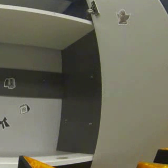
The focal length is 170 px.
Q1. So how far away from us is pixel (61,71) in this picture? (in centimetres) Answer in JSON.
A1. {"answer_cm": 64.7}

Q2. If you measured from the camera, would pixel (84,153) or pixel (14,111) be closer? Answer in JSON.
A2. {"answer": "pixel (84,153)"}

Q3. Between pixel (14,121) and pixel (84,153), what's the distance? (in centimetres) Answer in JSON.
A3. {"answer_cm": 28.1}

